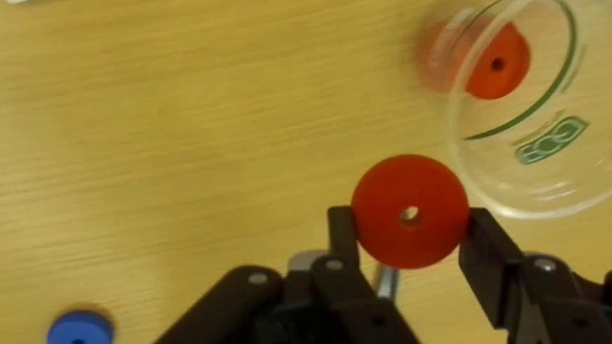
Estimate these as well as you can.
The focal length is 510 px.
<question>How far is the spot at column 280, row 289 from where the picture was taken?
(A) 64 mm (B) 119 mm</question>
<answer>(B) 119 mm</answer>
<question>Find the difference in distance from the camera, the spot at column 113, row 228 versus the orange disc at column 385, row 195.
(A) 95 mm (B) 144 mm</question>
<answer>(B) 144 mm</answer>
<question>Tell me how far into the scene the spot at column 590, row 314 sits, measured from the camera.
(A) 98 mm (B) 22 mm (C) 10 mm (D) 46 mm</question>
<answer>(A) 98 mm</answer>
